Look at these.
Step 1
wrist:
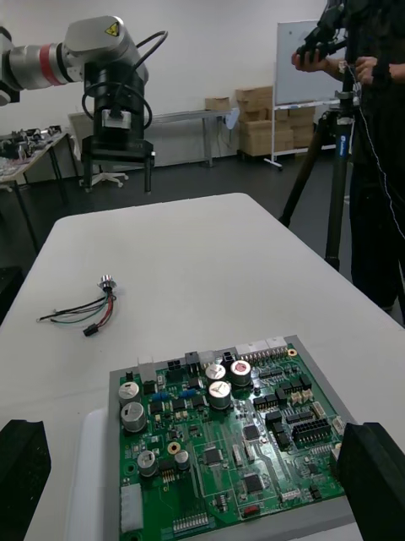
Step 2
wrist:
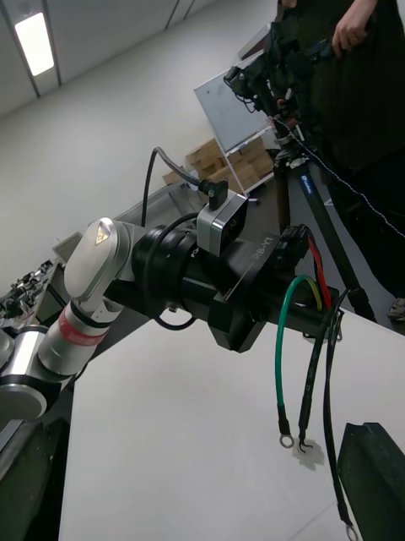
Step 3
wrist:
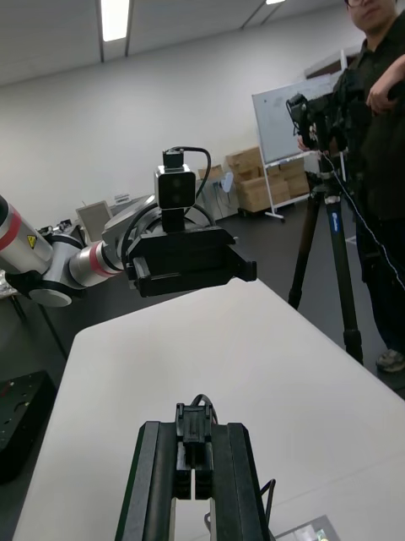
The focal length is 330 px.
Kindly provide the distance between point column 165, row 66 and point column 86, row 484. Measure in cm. 528.2
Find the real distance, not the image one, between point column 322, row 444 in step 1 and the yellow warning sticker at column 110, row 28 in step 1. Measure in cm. 64.7
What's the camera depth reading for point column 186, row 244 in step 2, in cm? 32.6
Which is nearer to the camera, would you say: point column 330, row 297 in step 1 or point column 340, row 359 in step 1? point column 340, row 359 in step 1
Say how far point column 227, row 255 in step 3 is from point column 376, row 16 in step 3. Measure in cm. 111.5
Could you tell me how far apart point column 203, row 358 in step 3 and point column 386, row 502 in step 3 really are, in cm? 50.2
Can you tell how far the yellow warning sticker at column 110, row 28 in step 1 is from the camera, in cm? 53.7
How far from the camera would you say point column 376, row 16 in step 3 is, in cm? 99.9
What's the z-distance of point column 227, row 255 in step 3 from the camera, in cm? 36.0
